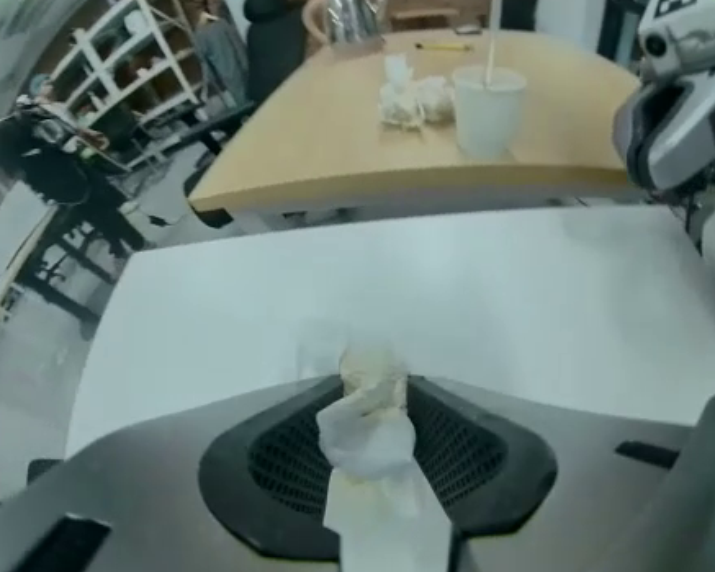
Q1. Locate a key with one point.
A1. Can't see any key.

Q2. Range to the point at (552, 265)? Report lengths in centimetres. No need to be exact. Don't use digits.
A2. Fourteen centimetres.

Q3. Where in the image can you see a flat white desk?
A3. (382, 286)

